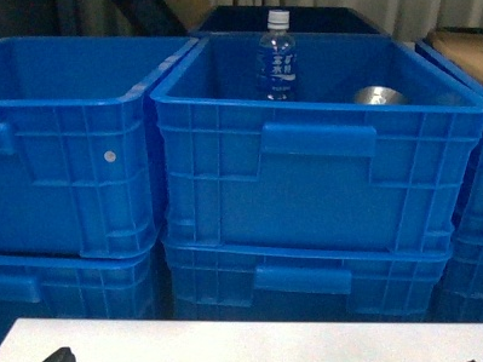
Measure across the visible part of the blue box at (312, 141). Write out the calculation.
Physical size ≈ 29.1 cm
Edges: (163, 137), (474, 146)
Size in pixels = √((474 - 163)² + (146 - 137)²) = 311 px
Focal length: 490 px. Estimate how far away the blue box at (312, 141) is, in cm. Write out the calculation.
Depth = focal length × physical size / size in pixels = 490 × 29.1 / 311 = 45.8 cm
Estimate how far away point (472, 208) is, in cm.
52.8
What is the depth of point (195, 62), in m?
0.629
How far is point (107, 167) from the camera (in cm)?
44.4
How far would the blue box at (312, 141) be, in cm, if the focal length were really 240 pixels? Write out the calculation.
Depth = focal length × physical size / size in pixels = 240 × 29.1 / 311 = 22.5 cm
